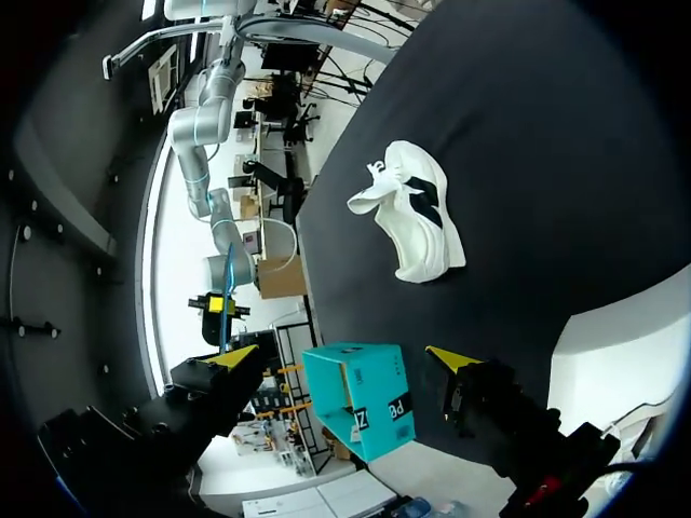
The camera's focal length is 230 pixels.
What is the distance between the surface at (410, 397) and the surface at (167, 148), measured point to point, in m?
Close to 4.564 metres.
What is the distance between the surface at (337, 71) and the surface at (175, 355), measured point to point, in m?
Close to 4.503 metres.
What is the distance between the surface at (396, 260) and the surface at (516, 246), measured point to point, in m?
Close to 0.289 metres.
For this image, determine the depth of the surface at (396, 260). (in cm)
It's 52.1 centimetres away.
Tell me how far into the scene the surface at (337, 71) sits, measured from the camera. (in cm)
Approximately 223.4 centimetres.
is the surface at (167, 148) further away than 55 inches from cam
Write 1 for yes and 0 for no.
1
